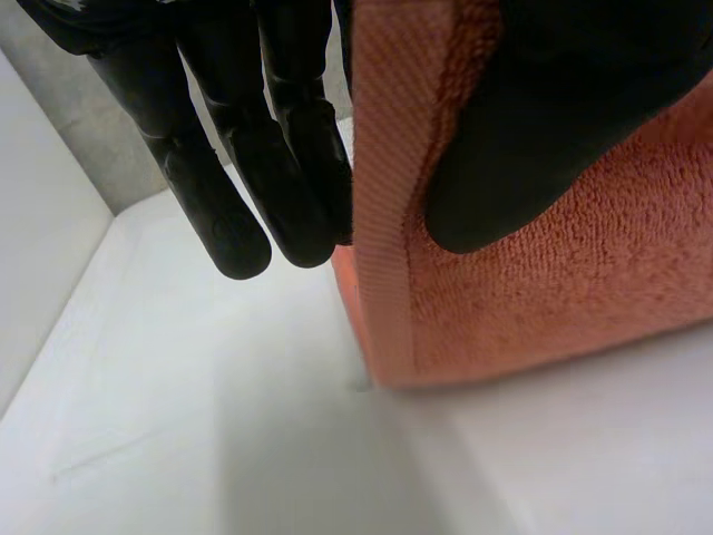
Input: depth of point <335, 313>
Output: About 0.305 m.
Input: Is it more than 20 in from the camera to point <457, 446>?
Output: nope
